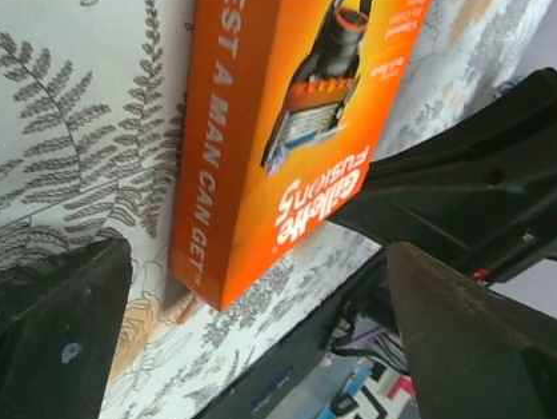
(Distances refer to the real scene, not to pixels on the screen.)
how far the spot at (259, 254) from the spot at (4, 71)
No need to be exact. Answer in a sentence.
The spot at (4, 71) lies at a distance from the spot at (259, 254) of about 10 centimetres.
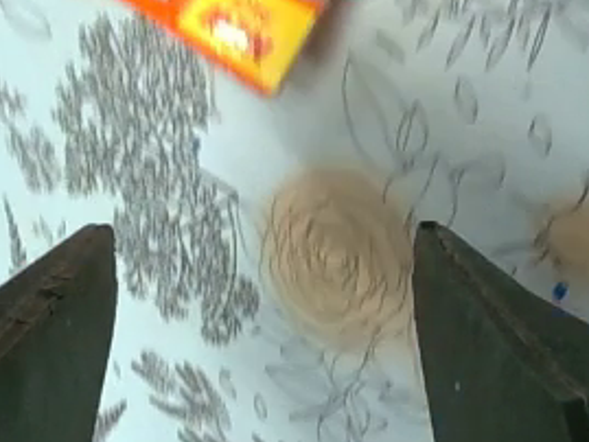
how far the spot at (261, 152) from the spot at (220, 320)
No need to be exact. Answer in a sentence.
The spot at (220, 320) lies at a distance from the spot at (261, 152) of about 5 centimetres.
